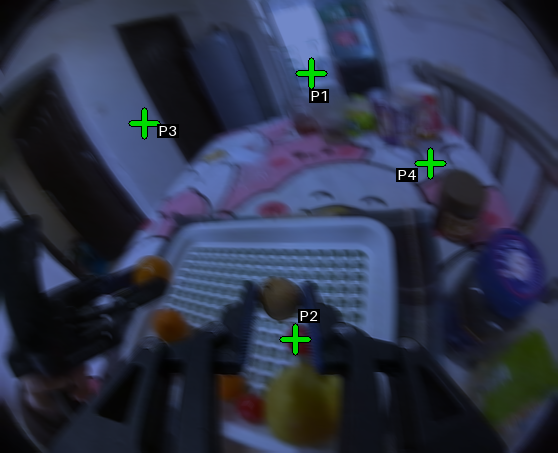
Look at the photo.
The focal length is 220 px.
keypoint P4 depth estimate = 12.2 inches
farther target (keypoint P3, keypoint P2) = keypoint P3
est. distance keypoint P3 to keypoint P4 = 74.1 inches
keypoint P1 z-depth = 86.5 inches
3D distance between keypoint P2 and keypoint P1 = 117.6 inches
